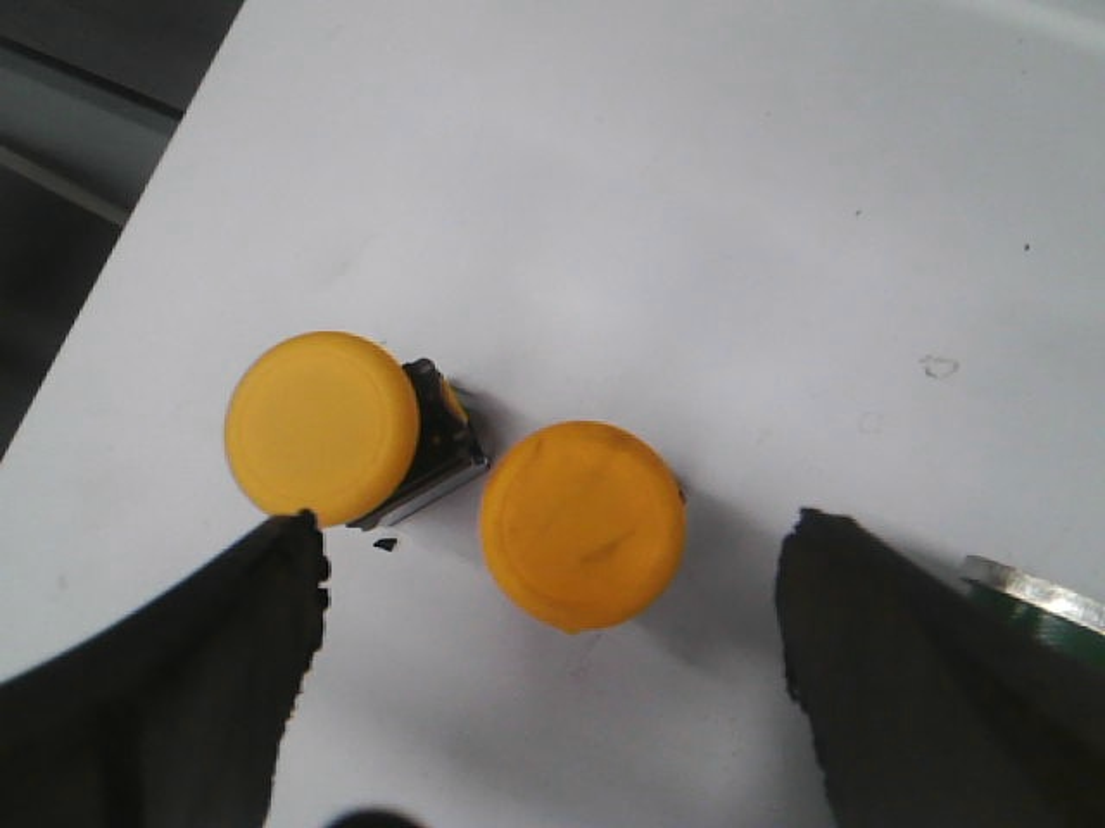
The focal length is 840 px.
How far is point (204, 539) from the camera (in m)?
0.239
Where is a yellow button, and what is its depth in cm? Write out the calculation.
Location: (323, 409)
Endpoints: (231, 405), (414, 447)
Size in the image = √((414 − 231)² + (447 − 405)²) = 188 px
True size ≈ 3.7 cm
Depth = focal length × true size ÷ size in the image = 840 × 3.7 ÷ 188 = 16.5 cm
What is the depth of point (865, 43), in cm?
24.4
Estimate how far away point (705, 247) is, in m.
0.239
